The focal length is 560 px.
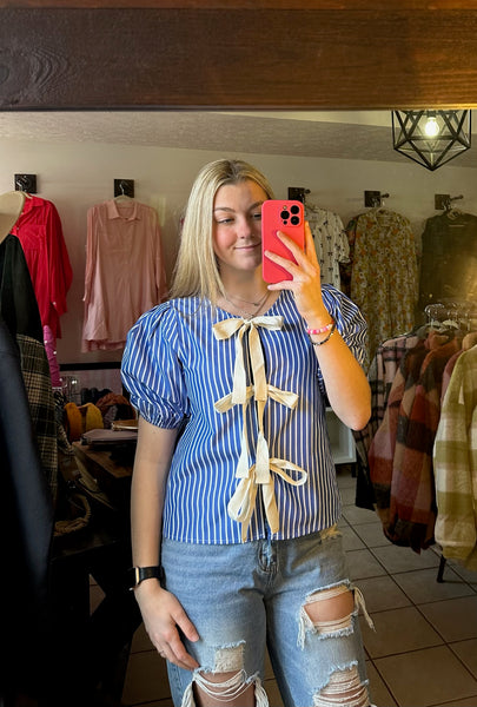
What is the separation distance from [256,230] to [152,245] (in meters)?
0.17

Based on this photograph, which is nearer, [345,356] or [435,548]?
[345,356]

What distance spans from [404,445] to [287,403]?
44 centimetres

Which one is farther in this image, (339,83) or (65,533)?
(65,533)

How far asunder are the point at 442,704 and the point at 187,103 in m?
0.96

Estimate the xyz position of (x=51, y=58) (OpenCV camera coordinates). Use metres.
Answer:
(-0.21, -0.33, 0.62)

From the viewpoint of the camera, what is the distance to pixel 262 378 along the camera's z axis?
67cm

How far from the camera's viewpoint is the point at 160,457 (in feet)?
2.33

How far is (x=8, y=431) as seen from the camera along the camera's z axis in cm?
62

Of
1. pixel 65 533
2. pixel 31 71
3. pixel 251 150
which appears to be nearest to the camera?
pixel 31 71

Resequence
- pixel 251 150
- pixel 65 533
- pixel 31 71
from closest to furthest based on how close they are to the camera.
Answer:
pixel 31 71
pixel 251 150
pixel 65 533

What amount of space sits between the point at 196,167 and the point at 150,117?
0.09 meters

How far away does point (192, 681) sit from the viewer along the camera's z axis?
66 centimetres

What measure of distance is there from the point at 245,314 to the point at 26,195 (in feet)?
1.02

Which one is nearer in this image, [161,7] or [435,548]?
[161,7]

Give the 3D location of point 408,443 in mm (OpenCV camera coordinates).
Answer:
(308, 164, 1016)

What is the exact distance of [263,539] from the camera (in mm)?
655

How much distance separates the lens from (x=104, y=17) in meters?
0.62

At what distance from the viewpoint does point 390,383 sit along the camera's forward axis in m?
0.95

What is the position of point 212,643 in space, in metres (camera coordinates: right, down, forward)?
(-0.03, 0.34, 0.65)

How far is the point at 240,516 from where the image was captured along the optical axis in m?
0.64

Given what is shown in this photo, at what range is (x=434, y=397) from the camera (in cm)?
103

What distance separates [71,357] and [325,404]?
354 mm
